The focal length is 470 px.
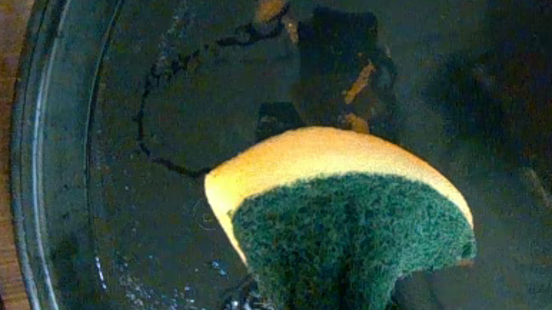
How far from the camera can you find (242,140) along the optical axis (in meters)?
0.173

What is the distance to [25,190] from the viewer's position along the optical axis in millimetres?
180

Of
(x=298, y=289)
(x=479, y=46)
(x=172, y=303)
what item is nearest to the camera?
(x=298, y=289)

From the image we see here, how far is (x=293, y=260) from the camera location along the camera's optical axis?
0.280ft

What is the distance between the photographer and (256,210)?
9.1 centimetres

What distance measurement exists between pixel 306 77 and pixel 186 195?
64mm

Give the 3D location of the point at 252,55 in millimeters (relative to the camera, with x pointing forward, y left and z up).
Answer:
(167, 8, 36)

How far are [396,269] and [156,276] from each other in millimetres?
129

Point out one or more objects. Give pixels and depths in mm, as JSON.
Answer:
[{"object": "wet tray", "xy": [75, 127], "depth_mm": 179}]

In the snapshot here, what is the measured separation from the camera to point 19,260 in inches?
7.42

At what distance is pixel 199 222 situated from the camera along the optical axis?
184 mm

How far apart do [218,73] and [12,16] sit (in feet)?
0.261

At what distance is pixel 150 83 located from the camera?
0.175 meters

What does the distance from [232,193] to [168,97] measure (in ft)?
0.291

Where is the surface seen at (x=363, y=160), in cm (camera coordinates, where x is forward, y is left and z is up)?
(9.0, -1.7, -0.1)

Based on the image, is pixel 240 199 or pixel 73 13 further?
pixel 73 13

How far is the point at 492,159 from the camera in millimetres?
161
